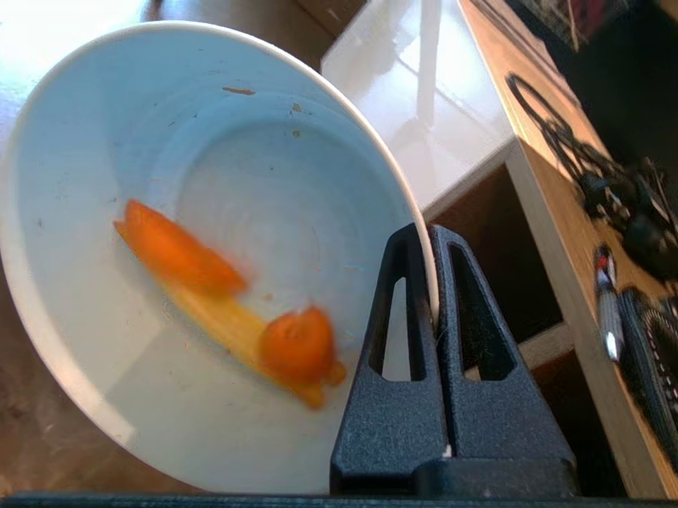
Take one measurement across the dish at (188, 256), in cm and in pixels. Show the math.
True span: about 12.1 cm
Edges: (122, 446), (264, 42)
Apparent span = sqrt((264 - 122)^2 + (446 - 42)^2) = 428 px
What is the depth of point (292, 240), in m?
0.161
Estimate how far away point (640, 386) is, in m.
0.237
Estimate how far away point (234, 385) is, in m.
0.161
